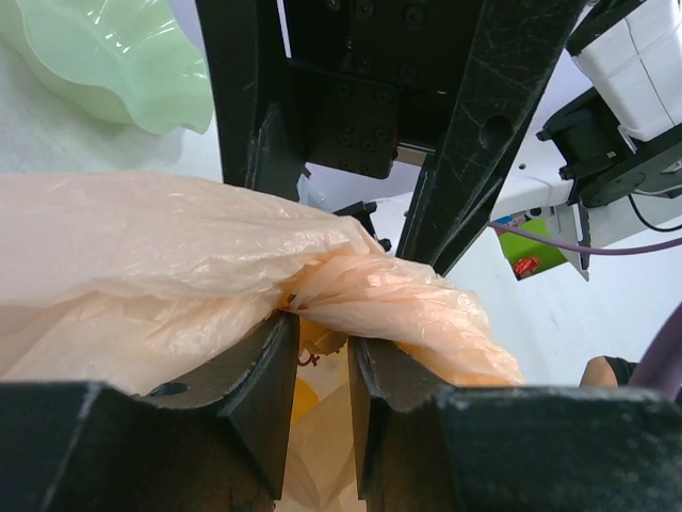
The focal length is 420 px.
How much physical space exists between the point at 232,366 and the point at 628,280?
254.1 centimetres

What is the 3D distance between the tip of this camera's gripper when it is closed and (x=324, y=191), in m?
0.644

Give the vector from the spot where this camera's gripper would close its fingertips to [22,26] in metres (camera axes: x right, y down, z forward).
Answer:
(-0.210, -0.177, 0.134)

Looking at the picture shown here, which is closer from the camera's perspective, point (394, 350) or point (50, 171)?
point (394, 350)

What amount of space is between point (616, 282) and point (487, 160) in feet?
8.135

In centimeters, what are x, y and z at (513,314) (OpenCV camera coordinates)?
(97.1, 29.7, 232.7)

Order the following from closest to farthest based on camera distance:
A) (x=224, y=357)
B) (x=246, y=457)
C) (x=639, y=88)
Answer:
(x=246, y=457)
(x=224, y=357)
(x=639, y=88)

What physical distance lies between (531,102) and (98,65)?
0.443 m

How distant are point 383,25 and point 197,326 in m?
0.100

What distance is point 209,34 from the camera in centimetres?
12.2

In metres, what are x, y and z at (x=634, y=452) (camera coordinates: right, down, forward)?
(0.022, 0.014, 0.030)

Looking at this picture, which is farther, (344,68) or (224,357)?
(344,68)

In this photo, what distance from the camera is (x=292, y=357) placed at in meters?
0.125

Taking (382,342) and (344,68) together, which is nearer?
(382,342)

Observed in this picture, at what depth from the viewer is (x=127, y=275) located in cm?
9.5

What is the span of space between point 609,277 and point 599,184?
2160 mm

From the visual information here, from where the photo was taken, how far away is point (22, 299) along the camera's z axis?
92 mm

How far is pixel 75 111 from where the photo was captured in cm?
36.1

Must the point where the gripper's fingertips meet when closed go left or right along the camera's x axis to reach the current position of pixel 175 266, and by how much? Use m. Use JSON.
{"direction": "left", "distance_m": 0.034}

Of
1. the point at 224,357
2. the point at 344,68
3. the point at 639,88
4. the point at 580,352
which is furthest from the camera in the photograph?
the point at 580,352

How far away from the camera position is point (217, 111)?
133 mm

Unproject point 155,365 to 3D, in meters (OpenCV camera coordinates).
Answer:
(-0.044, 0.025, 0.100)

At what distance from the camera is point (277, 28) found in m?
0.128

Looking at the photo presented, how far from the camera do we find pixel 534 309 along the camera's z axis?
2291mm

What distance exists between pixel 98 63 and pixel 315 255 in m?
0.422

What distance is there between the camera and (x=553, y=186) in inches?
15.34

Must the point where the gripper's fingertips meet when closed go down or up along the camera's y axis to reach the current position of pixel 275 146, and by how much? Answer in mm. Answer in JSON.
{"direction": "up", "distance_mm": 57}
